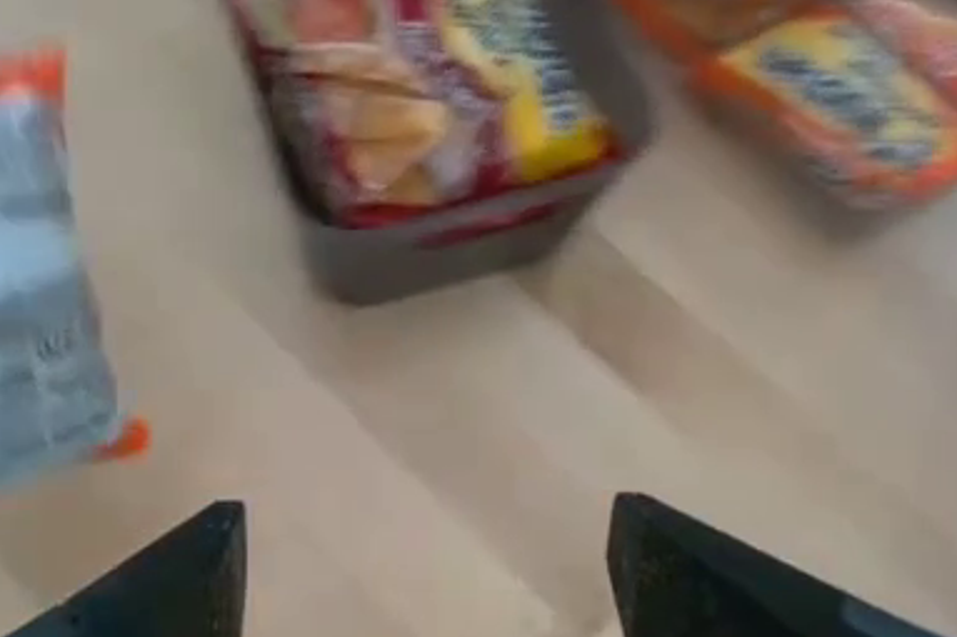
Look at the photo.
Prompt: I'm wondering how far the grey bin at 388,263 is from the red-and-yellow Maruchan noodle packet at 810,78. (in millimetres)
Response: 204 mm

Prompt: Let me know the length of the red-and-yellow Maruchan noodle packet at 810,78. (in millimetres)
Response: 106 mm

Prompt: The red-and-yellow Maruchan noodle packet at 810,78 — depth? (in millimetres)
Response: 349 mm

